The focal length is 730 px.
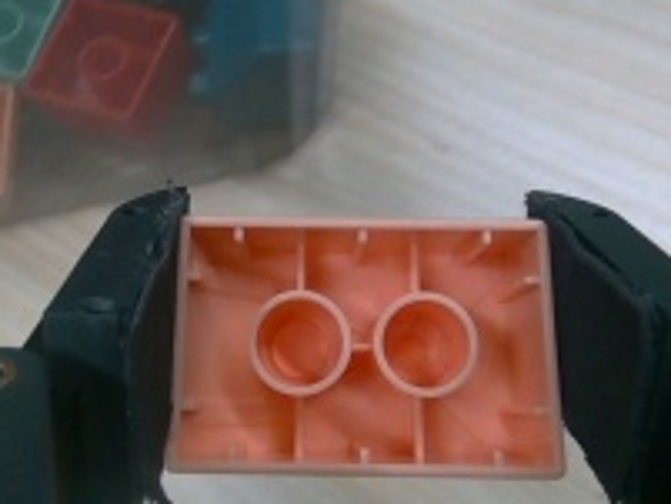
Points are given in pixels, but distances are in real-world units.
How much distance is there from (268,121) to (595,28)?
104 millimetres

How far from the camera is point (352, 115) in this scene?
0.673ft

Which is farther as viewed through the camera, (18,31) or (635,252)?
(18,31)

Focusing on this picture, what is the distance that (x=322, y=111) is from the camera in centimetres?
19.9

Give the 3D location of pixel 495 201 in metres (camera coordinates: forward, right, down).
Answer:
(0.196, 0.042, -0.014)

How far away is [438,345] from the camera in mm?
87

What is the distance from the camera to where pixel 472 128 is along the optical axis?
20.3 cm

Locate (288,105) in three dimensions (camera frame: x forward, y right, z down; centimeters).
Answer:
(17.3, -1.1, -3.6)

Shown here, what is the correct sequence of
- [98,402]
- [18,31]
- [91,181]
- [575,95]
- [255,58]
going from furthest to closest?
[575,95] > [91,181] > [255,58] > [18,31] > [98,402]

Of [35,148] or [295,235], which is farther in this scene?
[35,148]

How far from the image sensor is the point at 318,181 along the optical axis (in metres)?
0.199

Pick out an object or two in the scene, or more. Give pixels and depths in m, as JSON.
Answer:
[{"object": "orange brick", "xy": [362, 348], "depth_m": 0.085}]

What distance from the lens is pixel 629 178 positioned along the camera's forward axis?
0.197 m

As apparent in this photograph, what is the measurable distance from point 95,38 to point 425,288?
0.247 ft

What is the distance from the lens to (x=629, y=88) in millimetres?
205

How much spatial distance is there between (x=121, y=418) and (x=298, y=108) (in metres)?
0.120

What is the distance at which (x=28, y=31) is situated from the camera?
116 millimetres

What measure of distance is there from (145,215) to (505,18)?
0.160 m
